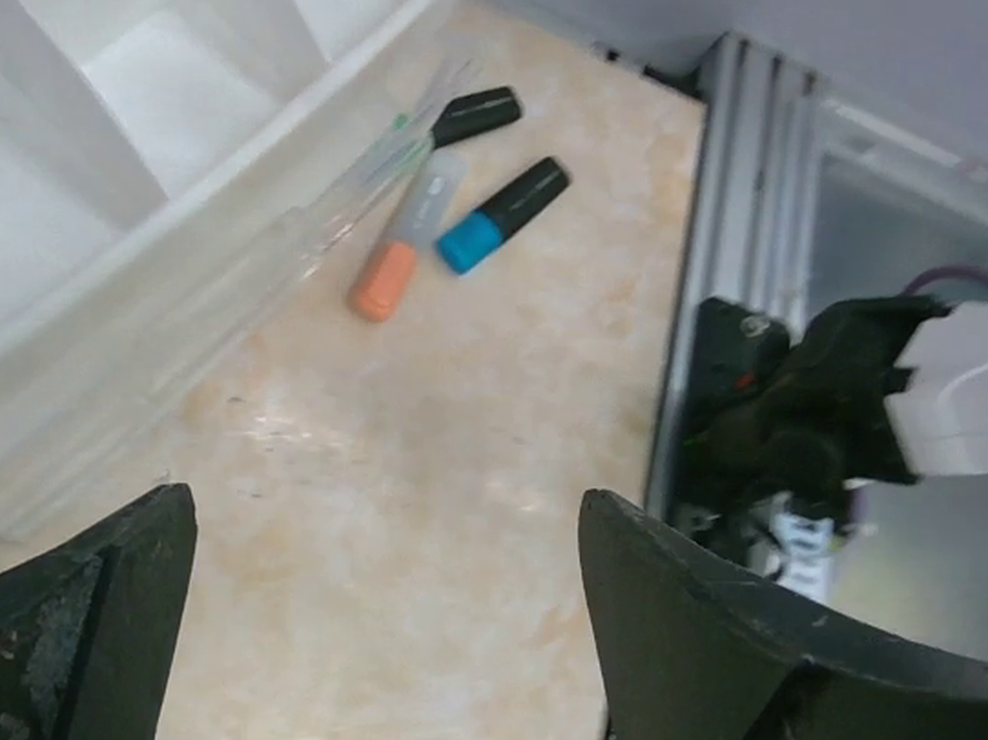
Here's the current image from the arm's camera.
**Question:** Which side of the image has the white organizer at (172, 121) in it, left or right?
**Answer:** left

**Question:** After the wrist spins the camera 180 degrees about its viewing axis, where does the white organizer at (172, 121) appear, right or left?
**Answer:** right

